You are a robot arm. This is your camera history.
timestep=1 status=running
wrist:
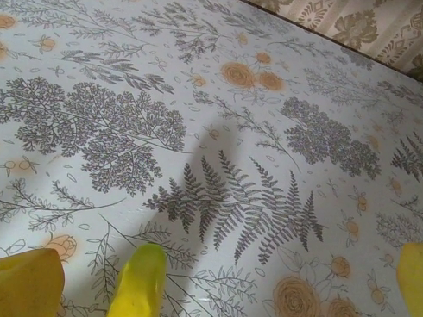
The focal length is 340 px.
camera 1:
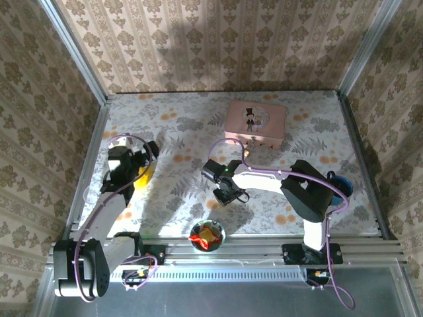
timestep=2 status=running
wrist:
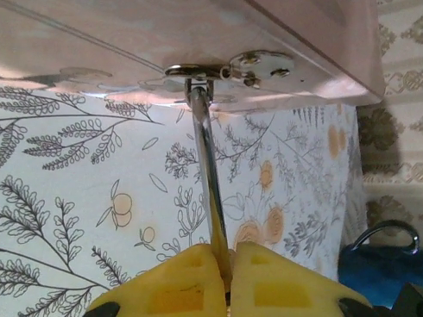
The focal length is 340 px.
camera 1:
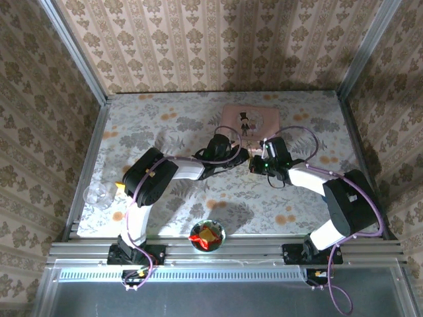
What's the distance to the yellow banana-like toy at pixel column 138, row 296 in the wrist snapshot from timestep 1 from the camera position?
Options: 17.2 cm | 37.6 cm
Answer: 17.2 cm
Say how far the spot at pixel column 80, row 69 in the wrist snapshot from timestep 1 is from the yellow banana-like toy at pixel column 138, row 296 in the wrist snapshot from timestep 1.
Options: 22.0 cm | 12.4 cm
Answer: 22.0 cm
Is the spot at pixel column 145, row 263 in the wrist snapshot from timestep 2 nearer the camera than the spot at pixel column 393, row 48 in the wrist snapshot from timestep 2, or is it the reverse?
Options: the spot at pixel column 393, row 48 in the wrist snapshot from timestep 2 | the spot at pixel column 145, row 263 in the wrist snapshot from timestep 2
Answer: the spot at pixel column 145, row 263 in the wrist snapshot from timestep 2
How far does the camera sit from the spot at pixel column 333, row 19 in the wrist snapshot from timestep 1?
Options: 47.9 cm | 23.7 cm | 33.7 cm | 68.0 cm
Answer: 47.9 cm
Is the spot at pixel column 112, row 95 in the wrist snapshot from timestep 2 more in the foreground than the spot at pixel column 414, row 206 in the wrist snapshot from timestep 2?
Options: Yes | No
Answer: Yes
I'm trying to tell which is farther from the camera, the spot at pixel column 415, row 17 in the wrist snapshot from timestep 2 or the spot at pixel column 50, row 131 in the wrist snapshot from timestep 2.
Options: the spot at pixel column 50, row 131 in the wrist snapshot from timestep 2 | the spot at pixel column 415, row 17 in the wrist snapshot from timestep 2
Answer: the spot at pixel column 415, row 17 in the wrist snapshot from timestep 2
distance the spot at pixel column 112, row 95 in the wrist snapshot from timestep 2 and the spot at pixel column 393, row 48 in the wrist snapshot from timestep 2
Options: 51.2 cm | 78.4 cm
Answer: 51.2 cm
